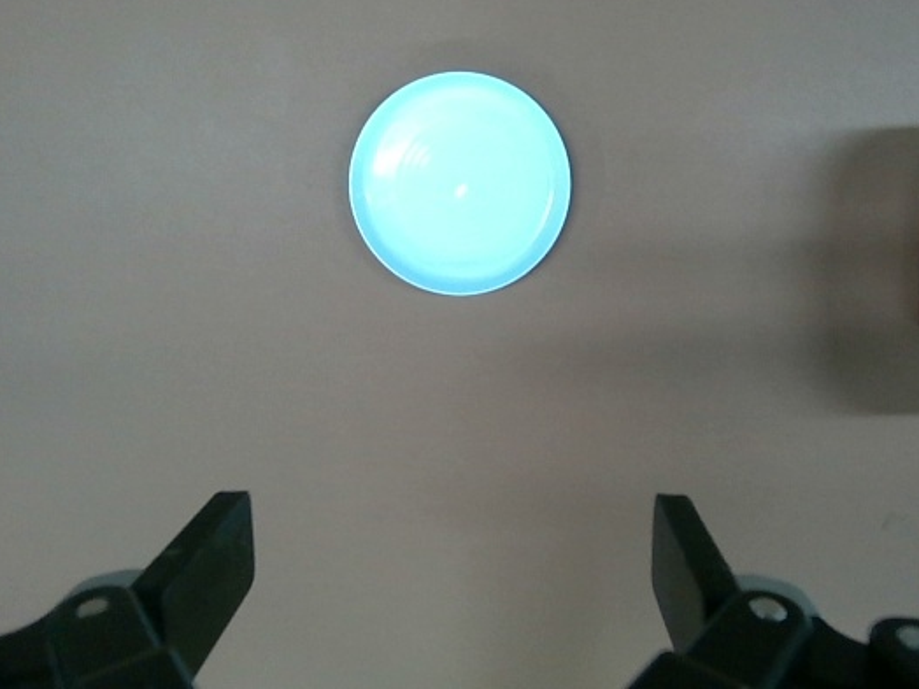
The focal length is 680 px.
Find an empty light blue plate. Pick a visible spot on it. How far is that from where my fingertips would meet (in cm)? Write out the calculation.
Where the fingertips would meet: pixel (452, 532), depth: about 16.4 cm
Empty light blue plate: pixel (460, 181), depth: about 58.0 cm
Ahead = object depth - fingertip depth = 58.0 - 16.4 = 41.6 cm
Right of the fingertips: about -1.9 cm
Down from the fingertips: about -14.3 cm
Straight-line distance = sqrt(ahead^2 + right^2 + down^2) = sqrt(41.6^2 + (-1.9)^2 + (-14.3)^2) = 44.0 cm
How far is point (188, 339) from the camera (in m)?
0.602
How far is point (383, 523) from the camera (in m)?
0.624
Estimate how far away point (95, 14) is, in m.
0.568
